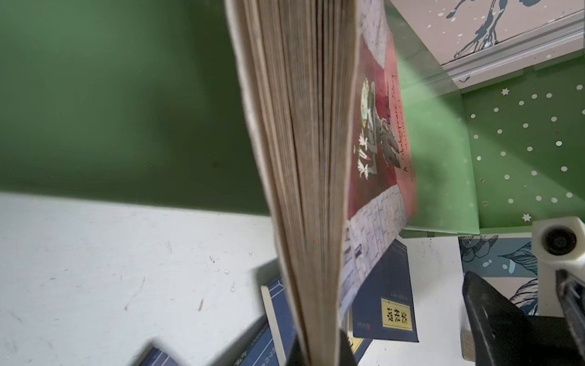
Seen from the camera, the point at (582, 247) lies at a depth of 20.3 cm.
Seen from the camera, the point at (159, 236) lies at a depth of 22.4 cm.
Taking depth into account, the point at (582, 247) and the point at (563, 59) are 26.1 cm apart.
